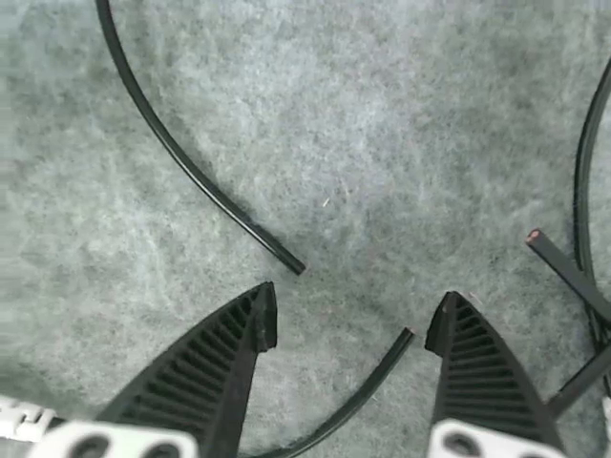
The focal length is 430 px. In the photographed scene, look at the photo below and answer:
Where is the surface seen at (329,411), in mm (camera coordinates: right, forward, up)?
(5, 141, -59)

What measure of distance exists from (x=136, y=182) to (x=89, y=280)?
0.034 m

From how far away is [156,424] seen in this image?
77mm

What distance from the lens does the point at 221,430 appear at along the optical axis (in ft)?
0.268

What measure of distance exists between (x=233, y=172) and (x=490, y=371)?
91 mm

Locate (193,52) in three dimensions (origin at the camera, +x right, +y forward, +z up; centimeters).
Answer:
(-3.8, 13.6, 5.6)

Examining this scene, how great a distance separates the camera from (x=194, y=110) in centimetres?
13.6

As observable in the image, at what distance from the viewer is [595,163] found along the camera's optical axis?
14.3 cm

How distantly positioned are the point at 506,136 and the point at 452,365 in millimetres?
81

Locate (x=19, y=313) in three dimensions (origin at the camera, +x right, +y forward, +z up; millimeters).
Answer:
(-92, 134, -26)

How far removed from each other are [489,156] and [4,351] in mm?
167

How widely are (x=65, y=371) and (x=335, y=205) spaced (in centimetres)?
10.0

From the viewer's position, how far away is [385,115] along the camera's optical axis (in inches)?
5.47

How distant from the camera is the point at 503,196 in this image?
14.2 centimetres

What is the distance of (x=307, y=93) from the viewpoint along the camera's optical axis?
138 millimetres

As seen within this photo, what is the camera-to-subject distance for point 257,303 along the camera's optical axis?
0.114 meters

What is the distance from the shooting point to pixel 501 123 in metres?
0.141

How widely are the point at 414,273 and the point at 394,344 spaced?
0.080 ft
